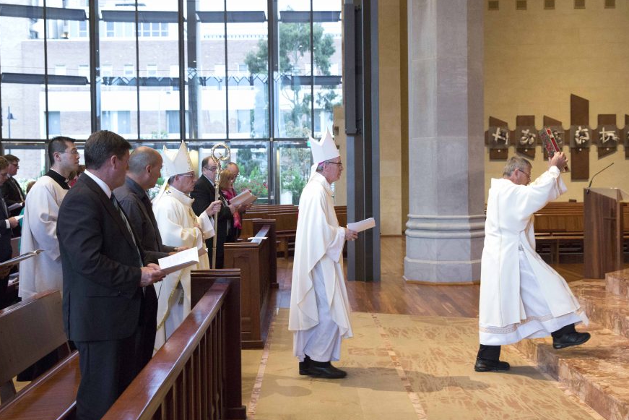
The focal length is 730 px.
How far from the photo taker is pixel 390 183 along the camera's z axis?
679 inches

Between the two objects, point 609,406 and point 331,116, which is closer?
point 609,406

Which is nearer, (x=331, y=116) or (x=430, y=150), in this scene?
(x=430, y=150)

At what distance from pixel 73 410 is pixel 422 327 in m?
4.53

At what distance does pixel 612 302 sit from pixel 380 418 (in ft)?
10.6

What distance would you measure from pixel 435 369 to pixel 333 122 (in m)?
10.7

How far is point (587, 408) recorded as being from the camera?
4.64 metres

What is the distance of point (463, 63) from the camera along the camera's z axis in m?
9.94

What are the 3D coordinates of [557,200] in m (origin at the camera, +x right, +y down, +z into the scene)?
(5.83, -0.23, 17.72)

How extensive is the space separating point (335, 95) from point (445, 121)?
31.3 feet

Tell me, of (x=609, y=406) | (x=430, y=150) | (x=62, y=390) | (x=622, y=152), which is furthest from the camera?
(x=622, y=152)

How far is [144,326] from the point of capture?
326cm

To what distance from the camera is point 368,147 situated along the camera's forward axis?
10397 mm

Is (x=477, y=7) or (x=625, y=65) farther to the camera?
(x=625, y=65)

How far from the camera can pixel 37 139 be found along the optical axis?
58.5ft

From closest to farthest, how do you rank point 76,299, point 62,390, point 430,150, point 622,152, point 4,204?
1. point 76,299
2. point 62,390
3. point 4,204
4. point 430,150
5. point 622,152

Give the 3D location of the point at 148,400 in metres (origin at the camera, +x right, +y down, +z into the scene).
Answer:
(-0.46, 0.52, 2.00)

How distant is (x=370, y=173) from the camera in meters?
10.4

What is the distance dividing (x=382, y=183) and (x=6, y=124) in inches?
360

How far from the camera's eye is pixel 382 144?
17263 millimetres

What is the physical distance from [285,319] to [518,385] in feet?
10.1

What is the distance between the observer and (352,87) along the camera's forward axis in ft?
33.4

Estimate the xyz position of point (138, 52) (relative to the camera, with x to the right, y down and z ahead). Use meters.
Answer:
(-4.50, -4.02, 18.66)
